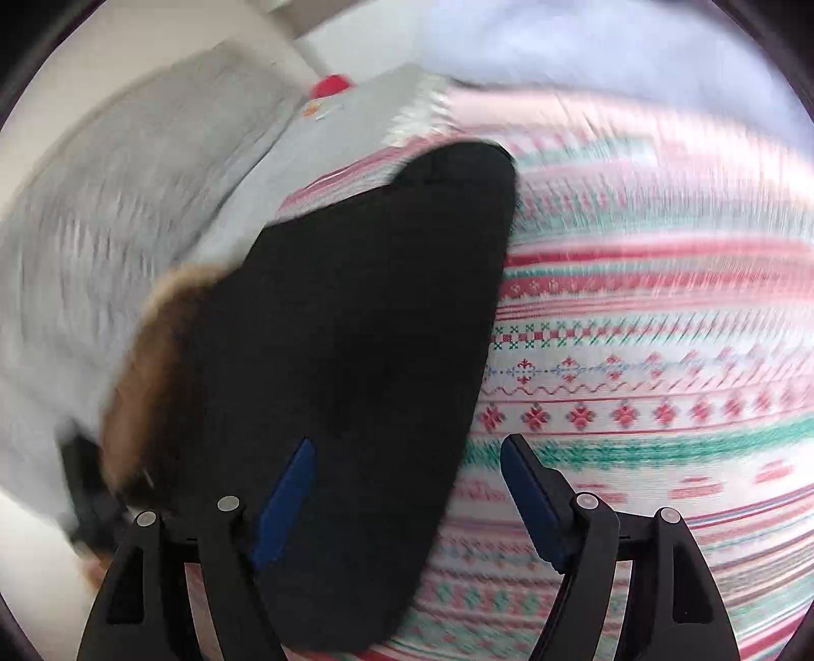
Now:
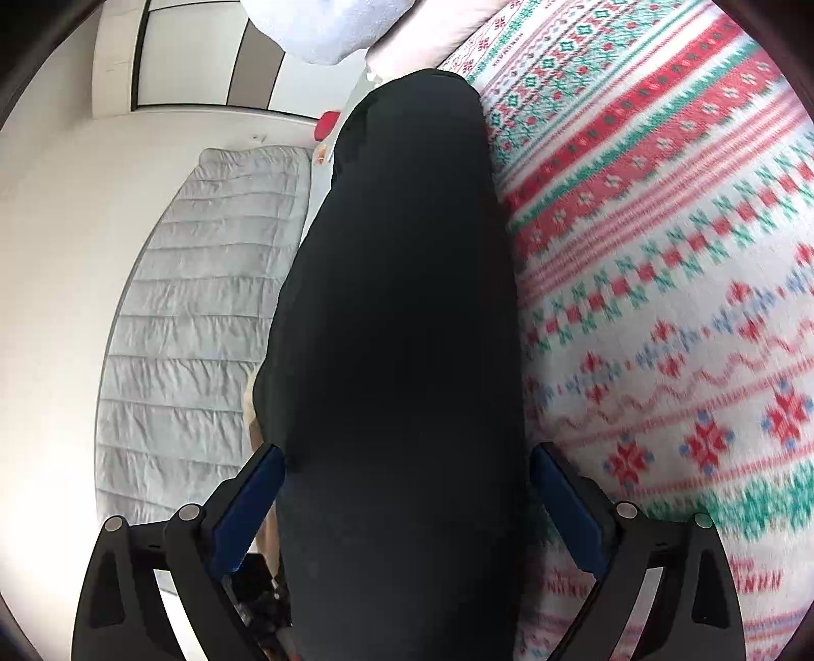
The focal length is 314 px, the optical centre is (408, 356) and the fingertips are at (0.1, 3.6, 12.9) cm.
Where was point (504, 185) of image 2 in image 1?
[509, 248]
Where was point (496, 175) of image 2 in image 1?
[507, 239]
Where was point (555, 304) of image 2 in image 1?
[513, 328]
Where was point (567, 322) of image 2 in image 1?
[517, 339]
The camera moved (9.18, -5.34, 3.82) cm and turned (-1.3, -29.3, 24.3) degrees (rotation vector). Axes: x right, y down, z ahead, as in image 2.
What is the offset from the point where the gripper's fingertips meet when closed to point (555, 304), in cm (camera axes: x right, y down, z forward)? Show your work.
Same point in image 1: (513, 328)
Lens distortion: small
Without the rotation = (513, 328) rotated by (1.3, 29.3, -24.3) degrees = (712, 209)
Disparity in x = 712 - 555 = 157 px
Pixels from centre = 712 - 408 = 304 px
Depth = (focal length · move right - pixels from centre · move ahead) / disparity = (314 · 9.18 - 304 · 3.82) / 157 = (2882.52 - 1161.28) / 157 = 1721.24 / 157 = 11.0 cm
Right of the camera ≈ 5.6 cm
Down from the camera ≈ -2.0 cm
Offset = (right, down, depth) - fingertips = (5.6, -2.0, 11.0) - (0.1, 3.6, 12.9) = (5.5, -5.6, -1.9) cm
Is that point where the fingertips would close? no
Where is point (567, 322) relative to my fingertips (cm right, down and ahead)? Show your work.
Same point in image 1: (517, 339)
Lens distortion: noticeable, but triangulation still works here
Without the rotation = (517, 339) rotated by (1.3, 29.3, -24.3) degrees = (726, 219)
Disparity in x = 726 - 567 = 159 px
Pixels from centre = 726 - 408 = 318 px
Depth = (focal length · move right - pixels from centre · move ahead) / disparity = (314 · 9.18 - 318 · 3.82) / 159 = (2882.52 - 1214.76) / 159 = 1667.76 / 159 = 10.5 cm
Right of the camera ≈ 5.8 cm
Down from the camera ≈ -1.3 cm
Offset = (right, down, depth) - fingertips = (5.8, -1.3, 10.5) - (0.1, 3.6, 12.9) = (5.7, -4.9, -2.4) cm
Is that point where the fingertips would close? no
